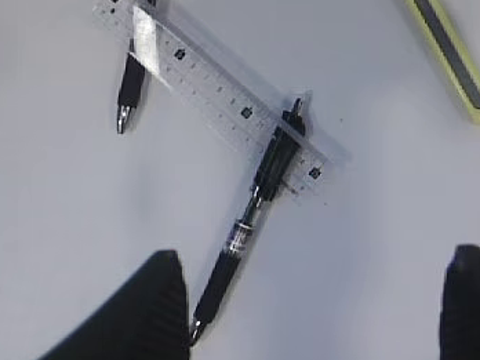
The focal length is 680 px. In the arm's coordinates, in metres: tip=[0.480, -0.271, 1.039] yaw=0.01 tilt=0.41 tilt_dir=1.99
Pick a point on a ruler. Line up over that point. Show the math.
Ruler: at (170, 48)
Where the gripper would land: (377, 149)
Gap right in the picture ≈ -0.114 m
Gap up in the picture ≈ 0.055 m
Picture right, in the arm's axes = (cos(yaw), sin(yaw)) = (cos(0.01), sin(0.01)) = (1.000, 0.010)
Picture up, in the arm's axes = (-sin(yaw), cos(yaw)) = (-0.010, 1.000)
Move = gap right × picture right + gap up × picture up = -0.114 × (1.000, 0.010) + 0.055 × (-0.010, 1.000) = (-0.115, 0.054) m
Target = tip + move = (0.480, -0.271) + (-0.115, 0.054) = (0.365, -0.217) m
Distance to move = √((-0.115)² + 0.054²) = 0.127 m
Lined up before moving (within 0.02 m)? 0.127 ≥ 0.02, so no
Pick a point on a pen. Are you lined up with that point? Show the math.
Pen: at (280, 151)
Where the gripper would land: (377, 149)
Gap right in the picture ≈ -0.051 m
Gap up in the picture ≈ 0.001 m
Picture right, in the arm's axes = (cos(yaw), sin(yaw)) = (cos(0.01), sin(0.01)) = (1.000, 0.010)
Picture up, in the arm's axes = (-sin(yaw), cos(yaw)) = (-0.010, 1.000)
Move = gap right × picture right + gap up × picture up = -0.051 × (1.000, 0.010) + 0.001 × (-0.010, 1.000) = (-0.051, 0.000) m
Target = tip + move = (0.480, -0.271) + (-0.051, 0.000) = (0.429, -0.271) m
Distance to move = √((-0.051)² + 0.000²) = 0.051 m
Lined up (within 0.02 m)? 0.051 ≥ 0.02, so no
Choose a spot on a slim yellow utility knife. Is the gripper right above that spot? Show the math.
Slim yellow utility knife: at (448, 48)
Where the gripper would land: (377, 149)
Gap right in the picture ≈ 0.037 m
Gap up in the picture ≈ 0.055 m
Picture right, in the arm's axes = (cos(yaw), sin(yaw)) = (cos(0.01), sin(0.01)) = (1.000, 0.010)
Picture up, in the arm's axes = (-sin(yaw), cos(yaw)) = (-0.010, 1.000)
Move = gap right × picture right + gap up × picture up = 0.037 × (1.000, 0.010) + 0.055 × (-0.010, 1.000) = (0.036, 0.055) m
Target = tip + move = (0.480, -0.271) + (0.036, 0.055) = (0.516, -0.216) m
Distance to move = √(0.036² + 0.055²) = 0.066 m
Lined up (within 0.02 m)? 0.066 ≥ 0.02, so no
